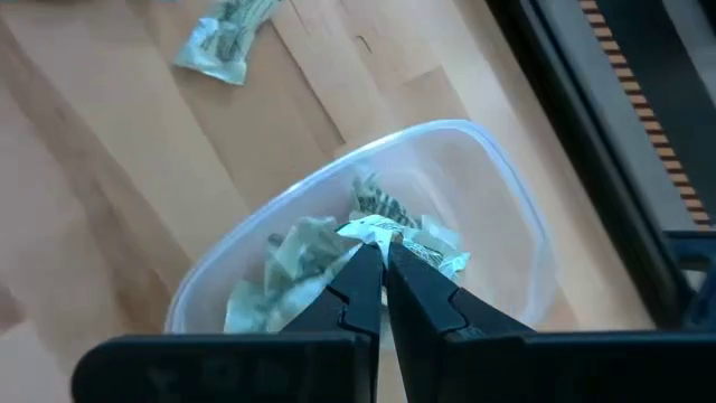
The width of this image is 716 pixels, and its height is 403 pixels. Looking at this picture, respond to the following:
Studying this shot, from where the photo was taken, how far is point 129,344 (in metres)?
0.03

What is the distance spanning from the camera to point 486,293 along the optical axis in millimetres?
188

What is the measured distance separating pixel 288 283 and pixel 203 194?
0.177ft

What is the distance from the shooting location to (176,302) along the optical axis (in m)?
0.15

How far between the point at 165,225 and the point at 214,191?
0.078 feet

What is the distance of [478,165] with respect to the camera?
20.3 centimetres

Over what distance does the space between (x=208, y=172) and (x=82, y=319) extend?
73 millimetres

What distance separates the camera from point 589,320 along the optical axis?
214 mm

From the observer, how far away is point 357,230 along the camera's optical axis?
0.14 metres

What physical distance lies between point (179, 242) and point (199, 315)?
0.03 m

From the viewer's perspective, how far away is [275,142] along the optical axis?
0.554 feet

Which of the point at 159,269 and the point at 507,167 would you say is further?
the point at 507,167

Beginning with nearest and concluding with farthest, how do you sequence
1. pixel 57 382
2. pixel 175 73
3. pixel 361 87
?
1. pixel 57 382
2. pixel 175 73
3. pixel 361 87

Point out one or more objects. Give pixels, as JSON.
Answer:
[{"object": "part-filled clear plastic tub", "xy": [506, 202]}]

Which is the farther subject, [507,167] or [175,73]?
[507,167]

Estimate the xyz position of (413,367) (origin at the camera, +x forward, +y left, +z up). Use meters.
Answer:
(0.079, -0.013, -0.036)

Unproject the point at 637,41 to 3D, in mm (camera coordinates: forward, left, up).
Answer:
(1563, -1221, 682)

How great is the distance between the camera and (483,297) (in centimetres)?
18.7
